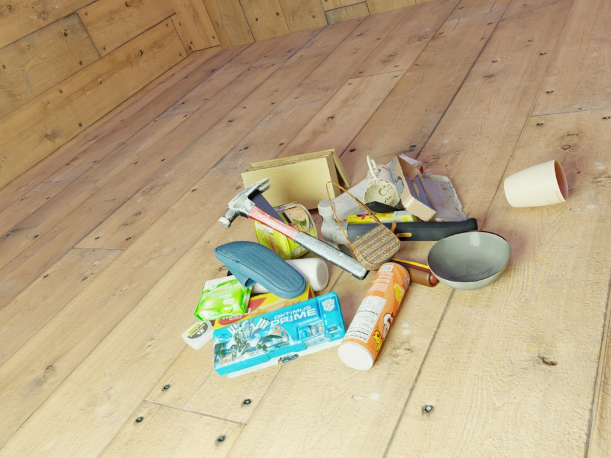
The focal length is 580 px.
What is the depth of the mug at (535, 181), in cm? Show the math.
Edge pixels: (505, 194), (566, 178)
Actual size ≈ 12.8 cm
Size in pixels = √((566 - 505)² + (194 - 178)²) = 63 px
Distance from the camera = focal length · actual size / size in pixels = 580 · 12.8 / 63 = 117.8 cm
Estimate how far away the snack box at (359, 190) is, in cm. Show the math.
Edge pixels: (322, 224), (419, 161)
Actual size ≈ 28.1 cm
Size in pixels = √((419 - 322)² + (224 - 161)²) = 116 px
Distance from the camera = focal length · actual size / size in pixels = 580 · 28.1 / 116 = 140.5 cm
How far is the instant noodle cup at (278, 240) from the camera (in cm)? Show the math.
Edge pixels: (254, 231), (317, 231)
Actual size ≈ 14.1 cm
Size in pixels = 317 - 254 = 63 px
Distance from the camera = focal length · actual size / size in pixels = 580 · 14.1 / 63 = 129.8 cm
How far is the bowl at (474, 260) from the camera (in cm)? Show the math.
Edge pixels: (427, 259), (509, 259)
Actual size ≈ 14.9 cm
Size in pixels = 509 - 427 = 82 px
Distance from the camera = focal length · actual size / size in pixels = 580 · 14.9 / 82 = 105.4 cm
